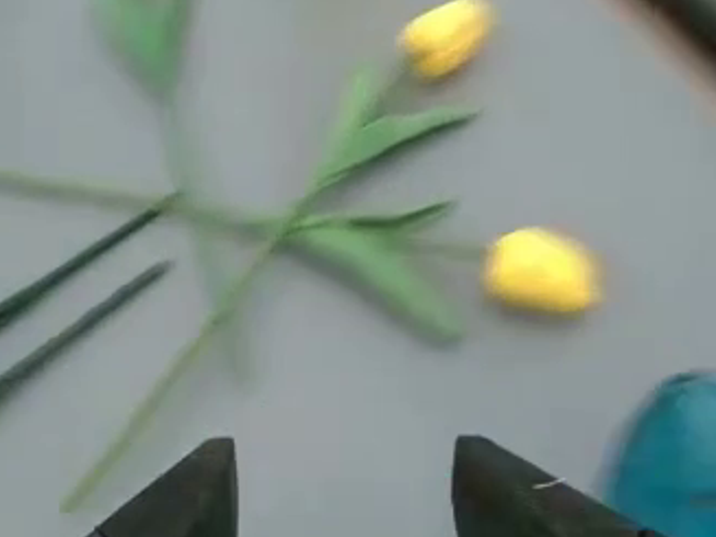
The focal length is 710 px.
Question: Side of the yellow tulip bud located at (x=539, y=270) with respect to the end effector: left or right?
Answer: Right

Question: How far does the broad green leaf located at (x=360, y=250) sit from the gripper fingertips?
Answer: 0.231 metres

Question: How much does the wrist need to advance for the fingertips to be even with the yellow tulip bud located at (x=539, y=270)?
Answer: 0.203 metres

